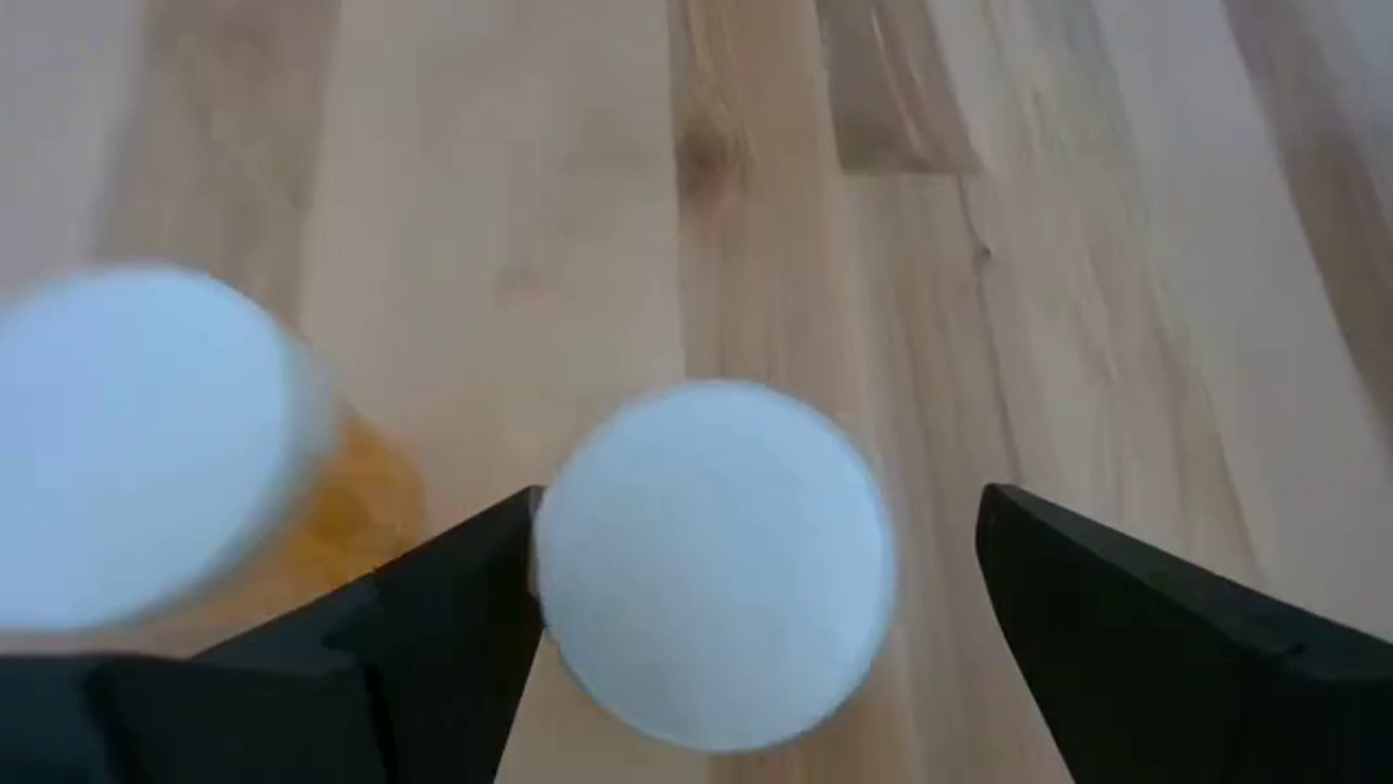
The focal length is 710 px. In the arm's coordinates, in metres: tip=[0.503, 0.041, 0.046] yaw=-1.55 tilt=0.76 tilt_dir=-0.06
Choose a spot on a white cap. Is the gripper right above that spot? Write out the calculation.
White cap: at (166, 412)
Going straight down, the gripper lands at: (777, 518)
Error right in the picture ~ -0.079 m
Error up in the picture ~ 0.007 m
Picture right, in the arm's axes = (cos(yaw), sin(yaw)) = (cos(-1.55), sin(-1.55)) = (0.021, -1.000)
Picture up, in the arm's axes = (-sin(yaw), cos(yaw)) = (1.000, 0.021)
Move = error right * picture right + error up * picture up = -0.079 * (0.021, -1.000) + 0.007 * (1.000, 0.021) = (0.005, 0.079) m
Target = tip + move = (0.503, 0.041) + (0.005, 0.079) = (0.508, 0.120) m
Distance to move = sqrt(0.005**2 + 0.079**2) = 0.079 m
Lined up (within 0.02 m)? 0.079 >= 0.02, so no
